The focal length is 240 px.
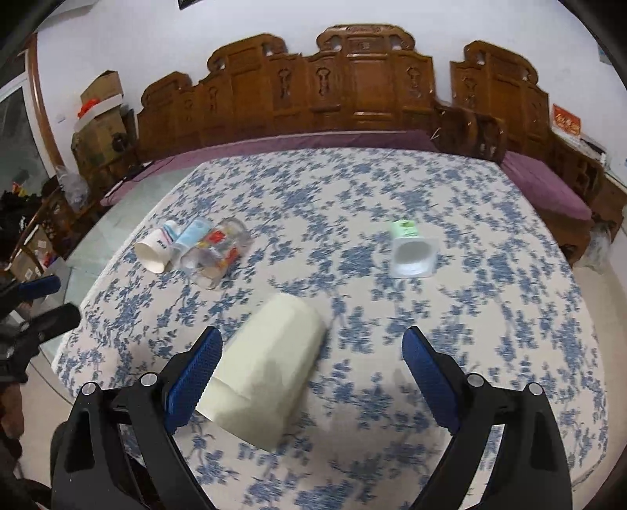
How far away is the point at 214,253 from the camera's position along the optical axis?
310 millimetres

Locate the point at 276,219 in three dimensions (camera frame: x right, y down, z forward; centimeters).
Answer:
(-6.5, -8.2, 43.2)

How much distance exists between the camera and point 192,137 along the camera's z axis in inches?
52.95

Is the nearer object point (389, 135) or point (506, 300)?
point (506, 300)

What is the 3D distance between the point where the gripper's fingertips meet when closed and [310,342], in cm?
9.7

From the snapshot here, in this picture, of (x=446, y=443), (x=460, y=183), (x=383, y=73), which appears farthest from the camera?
(x=383, y=73)

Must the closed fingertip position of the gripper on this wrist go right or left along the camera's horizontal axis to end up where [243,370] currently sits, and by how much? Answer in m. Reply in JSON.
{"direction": "left", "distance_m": 0.054}

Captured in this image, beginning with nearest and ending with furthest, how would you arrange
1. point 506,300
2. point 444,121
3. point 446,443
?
point 446,443
point 506,300
point 444,121

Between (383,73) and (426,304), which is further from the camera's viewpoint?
(383,73)

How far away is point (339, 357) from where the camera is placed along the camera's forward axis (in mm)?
243

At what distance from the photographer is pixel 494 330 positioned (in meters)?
0.23

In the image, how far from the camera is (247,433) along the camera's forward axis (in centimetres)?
14.3

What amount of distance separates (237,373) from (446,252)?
32.2 cm

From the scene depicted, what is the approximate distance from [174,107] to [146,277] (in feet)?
5.18

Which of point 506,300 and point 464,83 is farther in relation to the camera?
point 464,83

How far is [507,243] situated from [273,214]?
432 mm

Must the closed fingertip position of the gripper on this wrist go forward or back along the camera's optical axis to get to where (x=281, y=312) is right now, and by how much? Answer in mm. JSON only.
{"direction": "forward", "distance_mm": 91}

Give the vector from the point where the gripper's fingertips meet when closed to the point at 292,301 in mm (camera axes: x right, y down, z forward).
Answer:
(-20, -1, 101)

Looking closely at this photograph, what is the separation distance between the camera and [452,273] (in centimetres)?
29.7

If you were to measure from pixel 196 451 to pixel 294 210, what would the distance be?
0.41 metres

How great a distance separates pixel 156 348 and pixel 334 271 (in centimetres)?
27.2

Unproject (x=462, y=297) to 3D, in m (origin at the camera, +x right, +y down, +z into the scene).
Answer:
(0.195, 0.043, 0.268)

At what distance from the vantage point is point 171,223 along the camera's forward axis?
0.40 m

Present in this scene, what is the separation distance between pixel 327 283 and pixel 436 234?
0.659 ft

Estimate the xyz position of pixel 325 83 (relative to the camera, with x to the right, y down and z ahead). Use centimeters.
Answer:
(6.9, -96.9, 103.2)

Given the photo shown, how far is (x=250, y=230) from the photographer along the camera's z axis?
0.42m

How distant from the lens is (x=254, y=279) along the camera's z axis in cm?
33.7
